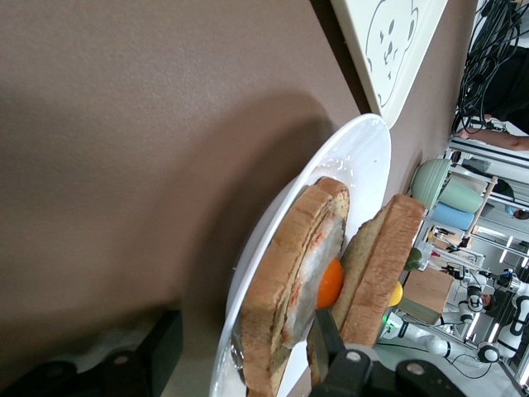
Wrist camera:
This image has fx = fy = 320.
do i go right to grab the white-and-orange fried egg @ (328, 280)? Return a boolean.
true
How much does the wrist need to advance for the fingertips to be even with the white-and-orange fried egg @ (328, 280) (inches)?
1.3 inches
